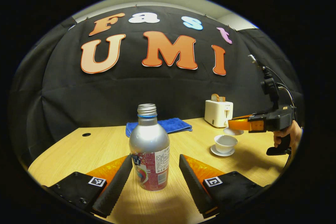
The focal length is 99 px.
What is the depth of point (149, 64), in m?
0.494
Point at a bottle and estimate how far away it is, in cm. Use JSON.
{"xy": [149, 148], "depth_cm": 11.6}
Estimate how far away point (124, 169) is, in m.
0.105
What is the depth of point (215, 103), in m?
0.488
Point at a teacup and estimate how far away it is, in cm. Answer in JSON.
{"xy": [225, 142], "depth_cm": 25.2}
